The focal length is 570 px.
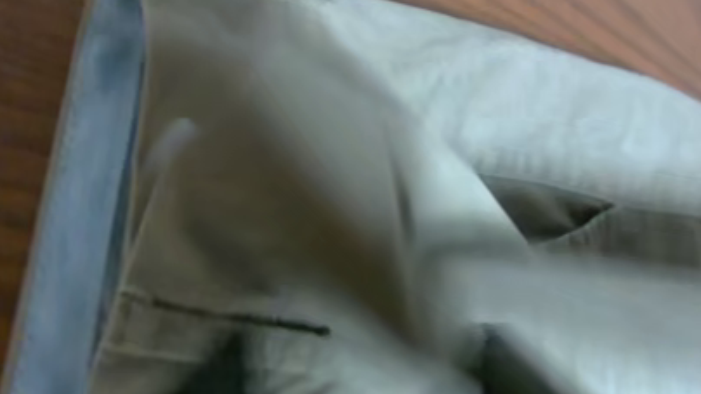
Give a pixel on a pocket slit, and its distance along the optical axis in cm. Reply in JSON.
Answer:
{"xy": [552, 209], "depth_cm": 23.2}

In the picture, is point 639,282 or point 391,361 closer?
point 391,361

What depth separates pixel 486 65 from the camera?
217mm

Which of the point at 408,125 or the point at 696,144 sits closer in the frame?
the point at 408,125

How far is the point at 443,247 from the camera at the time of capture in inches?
7.78

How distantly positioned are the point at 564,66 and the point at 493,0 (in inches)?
1.72

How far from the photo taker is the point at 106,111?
5.91 inches

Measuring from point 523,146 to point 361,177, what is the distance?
78mm

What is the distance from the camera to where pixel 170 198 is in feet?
0.513

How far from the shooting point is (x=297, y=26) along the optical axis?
7.14 inches

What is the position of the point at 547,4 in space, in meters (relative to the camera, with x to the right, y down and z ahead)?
(0.087, -0.085, 0.240)

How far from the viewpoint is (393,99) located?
0.642 feet

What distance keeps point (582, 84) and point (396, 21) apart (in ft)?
0.315

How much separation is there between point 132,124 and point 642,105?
0.742 ft

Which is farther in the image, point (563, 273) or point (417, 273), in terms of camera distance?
point (563, 273)

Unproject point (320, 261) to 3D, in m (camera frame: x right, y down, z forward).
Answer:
(-0.009, 0.019, 0.175)

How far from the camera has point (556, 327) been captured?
0.217 metres

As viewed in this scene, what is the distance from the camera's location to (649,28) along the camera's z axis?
0.275 metres
